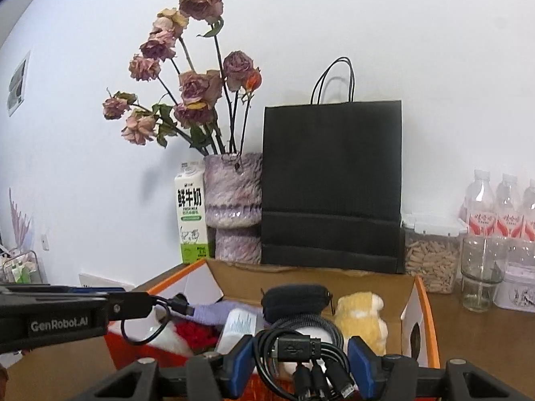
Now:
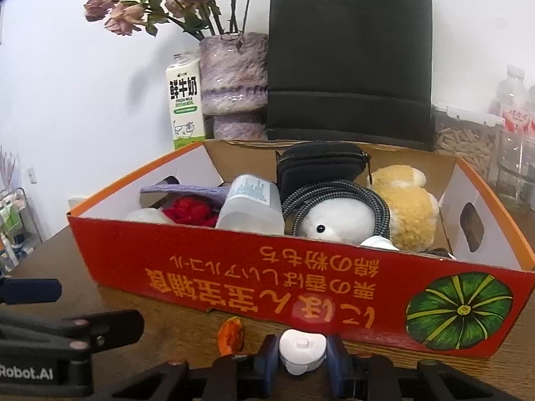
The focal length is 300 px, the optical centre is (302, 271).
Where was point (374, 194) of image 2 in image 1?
[333, 326]
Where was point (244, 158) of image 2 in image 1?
[240, 277]
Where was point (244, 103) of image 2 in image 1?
[242, 220]
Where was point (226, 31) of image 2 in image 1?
[226, 150]
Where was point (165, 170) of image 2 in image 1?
[176, 287]
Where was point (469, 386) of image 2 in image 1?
on the gripper
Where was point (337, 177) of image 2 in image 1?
[306, 312]
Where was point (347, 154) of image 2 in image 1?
[313, 295]
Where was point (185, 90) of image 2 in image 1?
[191, 200]
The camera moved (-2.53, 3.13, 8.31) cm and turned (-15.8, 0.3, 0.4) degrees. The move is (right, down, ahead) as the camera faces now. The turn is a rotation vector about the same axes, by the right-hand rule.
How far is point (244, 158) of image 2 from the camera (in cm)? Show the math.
Same point in image 1: (240, 277)
Lens distortion: too large to triangulate
Depth by eye ≈ 36.5 cm
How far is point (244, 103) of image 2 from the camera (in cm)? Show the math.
Same point in image 1: (242, 220)
Lens distortion: too large to triangulate
Depth by eye ≈ 43.9 cm
